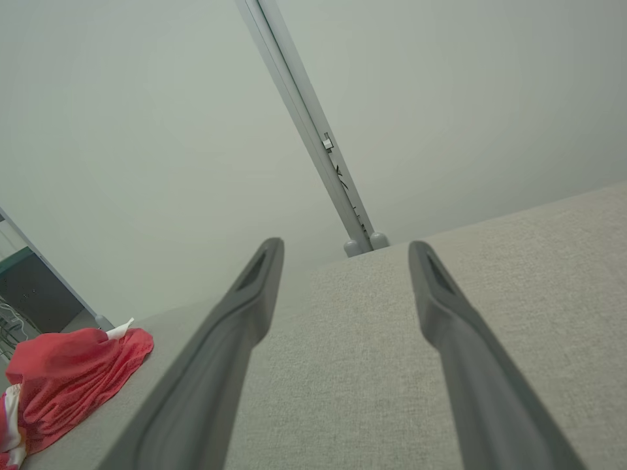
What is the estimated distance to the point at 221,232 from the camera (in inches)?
34.02

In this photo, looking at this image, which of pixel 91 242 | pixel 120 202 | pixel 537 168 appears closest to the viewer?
pixel 537 168

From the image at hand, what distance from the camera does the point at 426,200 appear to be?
0.678 m

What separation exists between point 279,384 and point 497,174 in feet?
1.874

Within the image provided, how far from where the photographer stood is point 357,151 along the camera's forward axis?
2.188 feet

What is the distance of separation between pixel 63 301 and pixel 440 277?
104.85 inches

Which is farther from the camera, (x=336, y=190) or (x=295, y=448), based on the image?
(x=336, y=190)

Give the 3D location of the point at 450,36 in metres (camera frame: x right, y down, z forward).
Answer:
(0.235, -0.343, 0.518)

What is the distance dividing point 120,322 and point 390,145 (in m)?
1.098

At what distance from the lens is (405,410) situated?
0.219 meters

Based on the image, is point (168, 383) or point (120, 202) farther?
point (120, 202)

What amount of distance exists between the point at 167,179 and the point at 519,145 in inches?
31.13

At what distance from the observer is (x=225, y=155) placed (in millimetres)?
747

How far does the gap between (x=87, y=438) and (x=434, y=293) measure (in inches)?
17.91

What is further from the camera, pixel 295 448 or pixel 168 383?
pixel 295 448

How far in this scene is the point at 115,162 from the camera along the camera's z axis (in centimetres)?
83.8

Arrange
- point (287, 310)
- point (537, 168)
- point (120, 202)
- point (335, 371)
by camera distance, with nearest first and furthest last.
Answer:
point (335, 371) < point (287, 310) < point (537, 168) < point (120, 202)

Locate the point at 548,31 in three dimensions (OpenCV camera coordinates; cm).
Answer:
(38.5, -33.7, 47.2)

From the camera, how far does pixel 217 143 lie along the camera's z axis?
0.737m

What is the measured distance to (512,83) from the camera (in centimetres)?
52.5

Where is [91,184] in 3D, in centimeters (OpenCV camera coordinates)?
(-57.9, -13.3, 89.4)

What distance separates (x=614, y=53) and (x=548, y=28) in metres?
0.121

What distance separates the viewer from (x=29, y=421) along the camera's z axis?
0.388 metres
